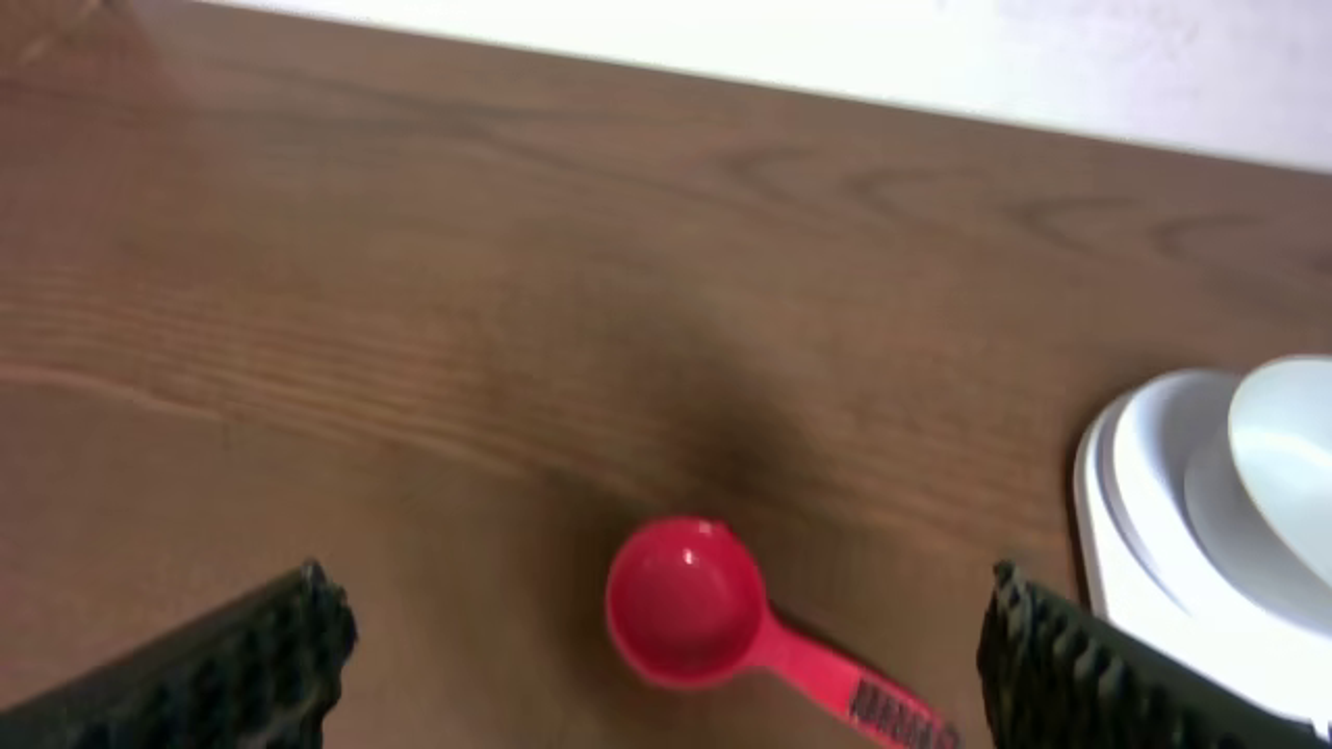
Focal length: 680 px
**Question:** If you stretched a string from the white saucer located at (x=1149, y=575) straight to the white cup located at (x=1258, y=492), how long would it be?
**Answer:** 65 millimetres.

